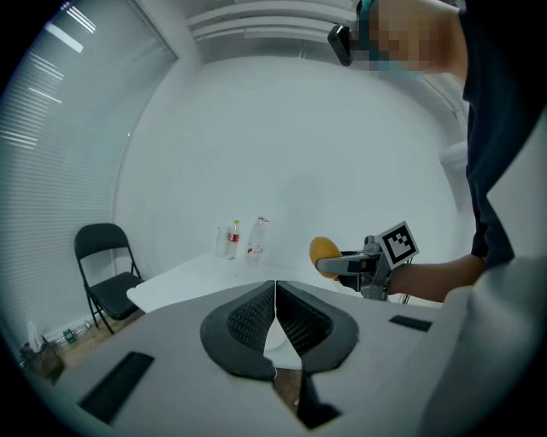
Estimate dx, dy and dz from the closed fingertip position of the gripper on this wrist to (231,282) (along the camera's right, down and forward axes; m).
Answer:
(-0.204, 0.238, 0.417)

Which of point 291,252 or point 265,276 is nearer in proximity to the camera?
point 265,276

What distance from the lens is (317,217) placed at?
0.781 meters

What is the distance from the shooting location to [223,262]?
700 millimetres

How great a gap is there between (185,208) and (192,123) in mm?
721

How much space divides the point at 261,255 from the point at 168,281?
506mm

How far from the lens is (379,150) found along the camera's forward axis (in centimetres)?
74.1

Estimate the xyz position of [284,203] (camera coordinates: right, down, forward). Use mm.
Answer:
(57, -86, 789)

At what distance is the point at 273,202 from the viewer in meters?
0.792

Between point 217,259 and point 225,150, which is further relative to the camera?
point 225,150

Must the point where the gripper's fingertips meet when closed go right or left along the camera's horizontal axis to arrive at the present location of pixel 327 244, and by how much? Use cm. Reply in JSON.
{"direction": "right", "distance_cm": 10.6}

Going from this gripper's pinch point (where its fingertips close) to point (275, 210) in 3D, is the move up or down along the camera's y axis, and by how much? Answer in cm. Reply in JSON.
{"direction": "up", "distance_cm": 9.7}

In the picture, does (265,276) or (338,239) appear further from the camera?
(338,239)

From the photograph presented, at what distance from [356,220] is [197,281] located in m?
0.946

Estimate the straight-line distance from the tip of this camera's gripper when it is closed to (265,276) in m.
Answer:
0.604

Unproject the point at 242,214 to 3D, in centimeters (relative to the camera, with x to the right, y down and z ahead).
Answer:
(-20.7, -1.8, 80.3)

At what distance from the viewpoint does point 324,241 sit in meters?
0.271

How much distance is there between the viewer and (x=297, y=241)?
792mm

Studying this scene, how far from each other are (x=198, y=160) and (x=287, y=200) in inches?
27.84

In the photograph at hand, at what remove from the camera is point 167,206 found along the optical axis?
2.728 ft

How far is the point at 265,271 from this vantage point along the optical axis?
0.701m

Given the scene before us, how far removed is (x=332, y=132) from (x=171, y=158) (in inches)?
49.05

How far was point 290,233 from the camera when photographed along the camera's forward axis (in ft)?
2.600

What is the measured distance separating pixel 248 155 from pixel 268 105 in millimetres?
451

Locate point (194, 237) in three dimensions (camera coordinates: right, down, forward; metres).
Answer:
(-0.570, 0.144, 0.823)

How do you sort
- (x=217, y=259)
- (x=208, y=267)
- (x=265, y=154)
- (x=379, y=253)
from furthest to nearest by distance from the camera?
1. (x=265, y=154)
2. (x=217, y=259)
3. (x=208, y=267)
4. (x=379, y=253)

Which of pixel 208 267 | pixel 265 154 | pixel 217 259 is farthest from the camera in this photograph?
pixel 265 154
